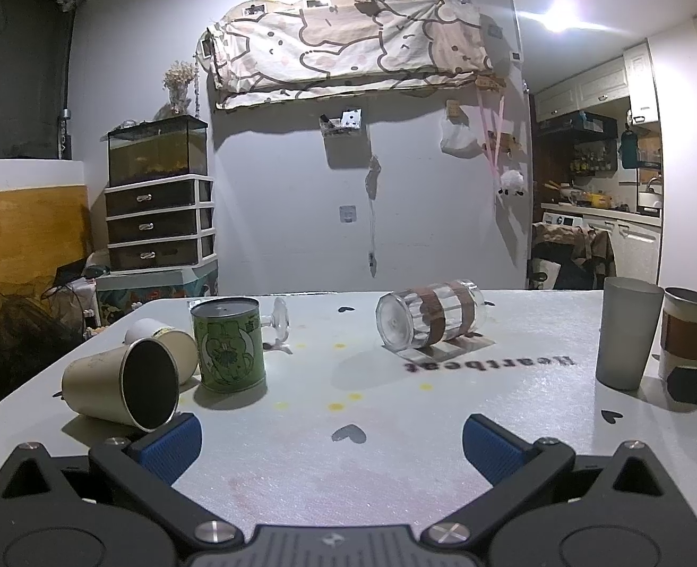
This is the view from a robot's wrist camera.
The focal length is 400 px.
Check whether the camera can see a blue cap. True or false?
False.
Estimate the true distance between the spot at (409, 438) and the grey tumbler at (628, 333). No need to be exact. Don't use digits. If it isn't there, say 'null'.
Twenty-six centimetres.
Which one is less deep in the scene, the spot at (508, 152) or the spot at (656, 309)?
The spot at (656, 309).
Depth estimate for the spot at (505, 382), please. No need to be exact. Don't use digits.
Thirty-nine centimetres.
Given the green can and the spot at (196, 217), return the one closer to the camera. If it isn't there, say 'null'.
The green can.
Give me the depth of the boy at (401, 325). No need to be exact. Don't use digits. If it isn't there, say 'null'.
null
